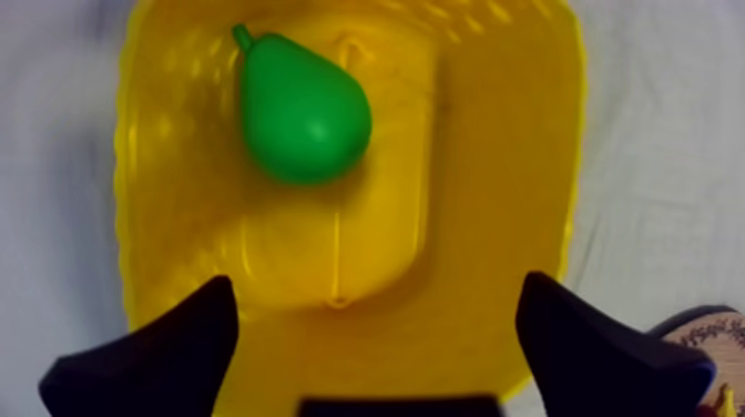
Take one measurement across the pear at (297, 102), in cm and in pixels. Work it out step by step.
Real span: about 6.2 cm
Edge pixels: (239, 107), (366, 97)
Apparent span = sqrt((366 - 239)^2 + (107 - 97)^2) = 127 px
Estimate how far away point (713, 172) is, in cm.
28.6
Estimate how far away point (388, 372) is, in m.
0.226
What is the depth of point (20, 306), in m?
0.249
